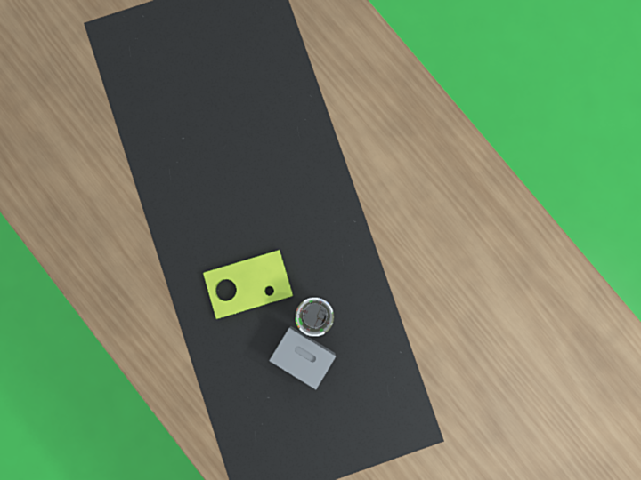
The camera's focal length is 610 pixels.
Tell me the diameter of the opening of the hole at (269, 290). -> 1.3 cm
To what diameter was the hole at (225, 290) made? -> 2.9 cm
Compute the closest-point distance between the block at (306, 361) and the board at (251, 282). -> 3.7 cm
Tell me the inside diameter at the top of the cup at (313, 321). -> 4.2 cm
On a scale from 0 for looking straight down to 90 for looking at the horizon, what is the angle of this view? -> 5°
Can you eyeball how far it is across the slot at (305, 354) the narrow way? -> 0.9 cm
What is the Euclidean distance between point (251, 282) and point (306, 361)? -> 12.5 cm
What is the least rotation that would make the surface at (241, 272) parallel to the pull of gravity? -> 90°
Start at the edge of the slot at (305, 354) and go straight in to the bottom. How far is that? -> 0.5 cm
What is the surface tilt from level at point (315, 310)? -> 1°
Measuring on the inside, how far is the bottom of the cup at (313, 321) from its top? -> 5.8 cm
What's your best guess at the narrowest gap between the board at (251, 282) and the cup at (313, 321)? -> 2.1 cm
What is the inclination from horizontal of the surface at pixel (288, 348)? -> 0°
